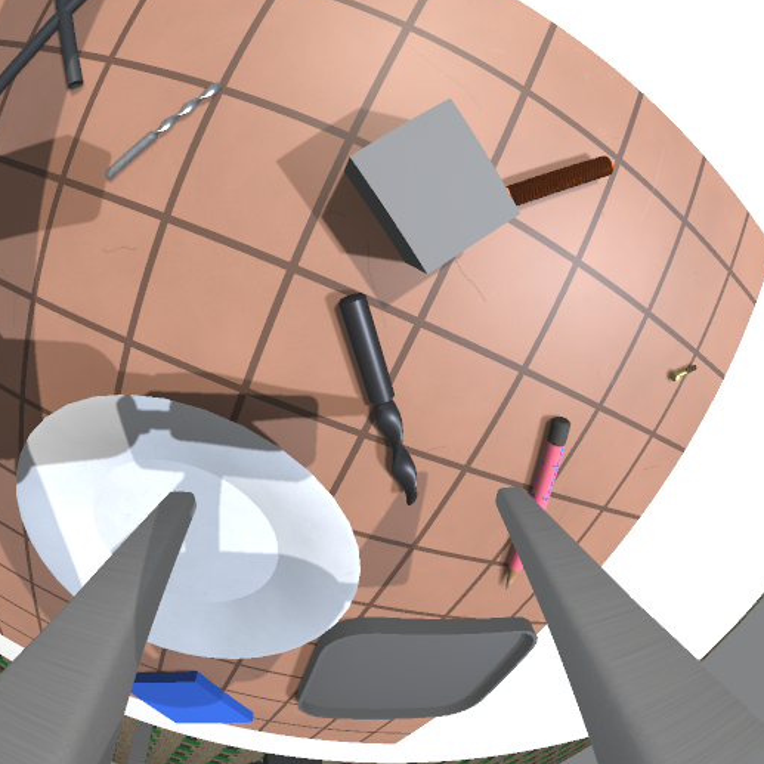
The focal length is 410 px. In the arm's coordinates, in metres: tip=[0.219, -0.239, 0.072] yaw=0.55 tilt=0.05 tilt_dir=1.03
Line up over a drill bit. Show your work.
Drill bit: at (379, 386)
Spot straight below the gripper: (338, 416)
Gap right in the image ≈ 0.014 m
Gap up in the image ≈ 0.015 m
Image right, in the arm's axes = (cos(yaw), sin(yaw)) = (cos(0.55), sin(0.55)) = (0.853, 0.523)
Image up, in the arm's axes = (-sin(yaw), cos(yaw)) = (-0.523, 0.853)
Move = gap right × image right + gap up × image up = 0.014 × (0.853, 0.523) + 0.015 × (-0.523, 0.853) = (0.004, 0.020) m
Goal = tip + move = (0.219, -0.239) + (0.004, 0.020) = (0.223, -0.219) m
Length of the move = √(0.004² + 0.020²) = 0.02040 m
Lined up already (within 0.02 m)? 0.02040 ≥ 0.02, so no
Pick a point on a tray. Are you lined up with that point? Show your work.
Tray: at (410, 665)
Spot straight below the gripper: (338, 416)
Gap right in the image ≈ 0.041 m
Gap up in the image ≈ -0.185 m
Image right, in the arm's axes = (cos(yaw), sin(yaw)) = (cos(0.55), sin(0.55)) = (0.853, 0.523)
Image up, in the arm's axes = (-sin(yaw), cos(yaw)) = (-0.523, 0.853)
Move = gap right × image right + gap up × image up = 0.041 × (0.853, 0.523) + (-0.185) × (-0.523, 0.853) = (0.132, -0.136) m
Goal = tip + move = (0.219, -0.239) + (0.132, -0.136) = (0.351, -0.375) m
Length of the move = √(0.132² + (-0.136)²) = 0.190 m
Lined up (within 0.02 m)? 0.190 ≥ 0.02, so no
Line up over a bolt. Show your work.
Bolt: at (560, 179)
Spot straight below the gripper: (338, 416)
Gap right in the image ≈ 0.076 m
Gap up in the image ≈ 0.088 m
Image right, in the arm's axes = (cos(yaw), sin(yaw)) = (cos(0.55), sin(0.55)) = (0.853, 0.523)
Image up, in the arm's axes = (-sin(yaw), cos(yaw)) = (-0.523, 0.853)
Move = gap right × image right + gap up × image up = 0.076 × (0.853, 0.523) + 0.088 × (-0.523, 0.853) = (0.019, 0.115) m
Goal = tip + move = (0.219, -0.239) + (0.019, 0.115) = (0.238, -0.124) m
Length of the move = √(0.019² + 0.115²) = 0.117 m
Lined up already (within 0.02 m)? 0.117 ≥ 0.02, so no
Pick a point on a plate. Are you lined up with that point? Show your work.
Plate: at (238, 543)
Spot straight below the gripper: (338, 416)
Gap right in the image ≈ -0.046 m
Gap up in the image ≈ -0.061 m
Image right, in the arm's axes = (cos(yaw), sin(yaw)) = (cos(0.55), sin(0.55)) = (0.853, 0.523)
Image up, in the arm's axes = (-sin(yaw), cos(yaw)) = (-0.523, 0.853)
Move = gap right × image right + gap up × image up = -0.046 × (0.853, 0.523) + (-0.061) × (-0.523, 0.853) = (-0.007, -0.076) m
Goal = tip + move = (0.219, -0.239) + (-0.007, -0.076) = (0.212, -0.315) m
Length of the move = √((-0.007)² + (-0.076)²) = 0.076 m
Lined up (within 0.02 m)? 0.076 ≥ 0.02, so no
